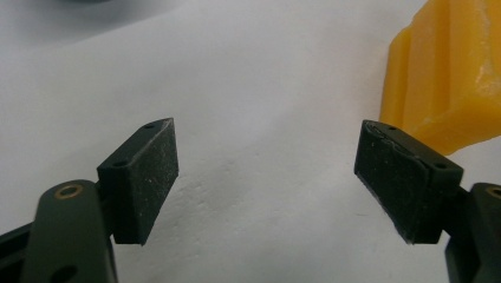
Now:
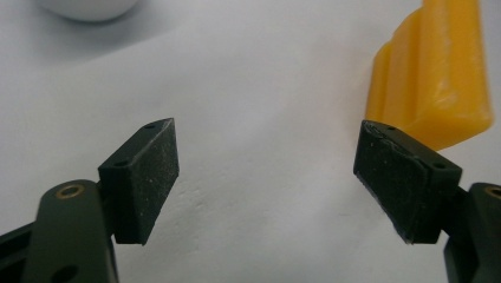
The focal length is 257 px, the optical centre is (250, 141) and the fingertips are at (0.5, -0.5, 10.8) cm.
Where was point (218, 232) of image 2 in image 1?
[221, 234]
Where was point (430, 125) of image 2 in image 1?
[467, 115]
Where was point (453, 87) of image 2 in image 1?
[496, 72]
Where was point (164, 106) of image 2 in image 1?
[163, 95]
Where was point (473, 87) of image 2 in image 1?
out of view
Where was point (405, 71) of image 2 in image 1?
[432, 56]
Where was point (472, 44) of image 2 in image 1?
out of view
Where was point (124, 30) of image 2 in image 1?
[118, 8]
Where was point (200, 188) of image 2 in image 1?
[202, 184]
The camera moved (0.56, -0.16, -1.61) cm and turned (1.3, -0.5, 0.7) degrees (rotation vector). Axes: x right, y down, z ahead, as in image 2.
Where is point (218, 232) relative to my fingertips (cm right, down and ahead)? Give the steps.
Match in image 1: (221, 234)
Lens distortion: small
With the camera's turn undone = (221, 234) rotated by (-1.3, 0.5, -0.7) degrees = (224, 241)
Shift in y = 241 - 232 = 9 px, too small to triangulate
Depth by eye ~ 14.4 cm
Right of the camera = (x - centre x) * depth / focal length = (218 - 250) * 14.4 / 257 = -1.8 cm
Down from the camera = (y - centre y) * depth / focal length = (232 - 141) * 14.4 / 257 = 5.1 cm
Offset = (right, down, depth) - fingertips = (-1.8, 5.1, 14.4) - (0.5, -0.5, 10.8) = (-2.3, 5.6, 3.6) cm
Between the fingers? no
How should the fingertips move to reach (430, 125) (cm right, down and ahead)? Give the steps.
Match in image 1: (467, 115)
Lens distortion: small
With the camera's turn undone = (467, 115) rotated by (-1.3, 0.5, -0.7) degrees = (470, 118)
Shift in x = 470 - 430 = 40 px
Pixels from centre = 470 - 250 = 220 px
Depth = (focal length * move right - pixels from centre * move ahead) / shift = (257 * 0.56 - 220 * (-1.61)) / 40 = (143.92 - (-354.2)) / 40 = 498.12 / 40 = 12.5 cm
Right of the camera = (x - centre x) * depth / focal length = (430 - 250) * 12.5 / 257 = 8.8 cm
Down from the camera = (y - centre y) * depth / focal length = (125 - 141) * 12.5 / 257 = -0.8 cm
Offset = (right, down, depth) - fingertips = (8.8, -0.8, 12.5) - (0.5, -0.5, 10.8) = (8.3, -0.3, 1.7) cm
Between the fingers? no
